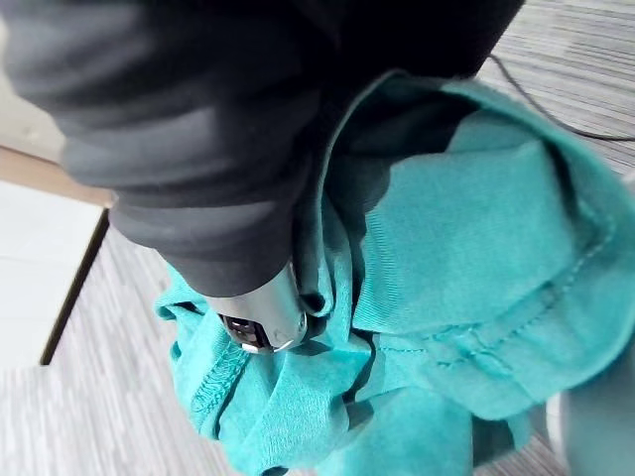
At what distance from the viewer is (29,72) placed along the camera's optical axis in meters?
0.073

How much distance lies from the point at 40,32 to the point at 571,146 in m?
0.126

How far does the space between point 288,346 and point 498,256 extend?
61 millimetres

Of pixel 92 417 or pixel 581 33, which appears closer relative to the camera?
pixel 581 33

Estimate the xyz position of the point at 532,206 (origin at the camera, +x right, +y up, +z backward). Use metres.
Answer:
(0.053, 0.010, -0.071)

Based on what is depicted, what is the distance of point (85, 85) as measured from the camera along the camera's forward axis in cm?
6.6

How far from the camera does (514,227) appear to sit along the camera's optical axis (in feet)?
0.235

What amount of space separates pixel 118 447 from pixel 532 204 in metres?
1.444

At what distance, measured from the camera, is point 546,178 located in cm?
6.9

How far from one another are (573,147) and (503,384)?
61 millimetres

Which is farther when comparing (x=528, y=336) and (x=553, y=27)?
(x=553, y=27)

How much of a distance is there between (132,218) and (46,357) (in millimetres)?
2169

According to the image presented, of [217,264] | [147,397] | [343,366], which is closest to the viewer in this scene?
[217,264]

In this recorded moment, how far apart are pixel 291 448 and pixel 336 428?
1.5 centimetres

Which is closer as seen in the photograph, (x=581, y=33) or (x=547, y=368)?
(x=547, y=368)

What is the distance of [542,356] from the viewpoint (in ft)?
0.247

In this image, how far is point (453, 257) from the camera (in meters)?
0.076

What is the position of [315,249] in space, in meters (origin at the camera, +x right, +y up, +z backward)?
(0.001, 0.000, -0.075)

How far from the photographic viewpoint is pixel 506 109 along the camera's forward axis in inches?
2.72

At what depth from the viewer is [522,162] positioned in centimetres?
6.9

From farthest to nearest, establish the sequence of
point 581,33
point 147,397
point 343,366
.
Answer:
point 147,397 → point 581,33 → point 343,366

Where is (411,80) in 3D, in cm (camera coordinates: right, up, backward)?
(2.4, 4.0, -7.0)

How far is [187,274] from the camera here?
6.8 cm
